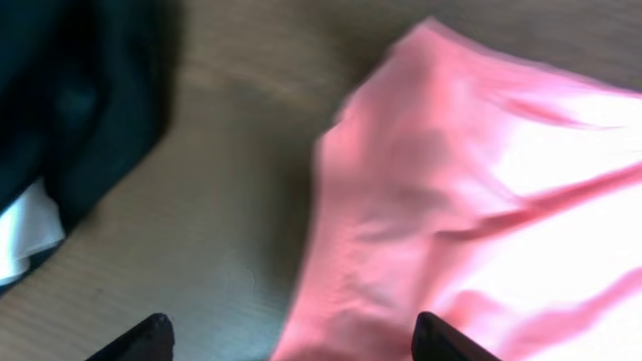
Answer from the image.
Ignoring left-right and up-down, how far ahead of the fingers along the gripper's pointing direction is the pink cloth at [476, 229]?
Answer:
0.092 meters.
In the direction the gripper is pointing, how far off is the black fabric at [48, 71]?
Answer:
0.089 meters.
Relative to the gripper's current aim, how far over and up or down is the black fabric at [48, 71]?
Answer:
0.100 meters left / 0.055 meters up.
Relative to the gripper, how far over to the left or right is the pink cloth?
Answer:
0.099 meters right.
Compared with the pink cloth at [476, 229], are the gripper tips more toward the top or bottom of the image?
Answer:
Bottom.
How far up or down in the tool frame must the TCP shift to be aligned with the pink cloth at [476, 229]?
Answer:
0.023 meters down.
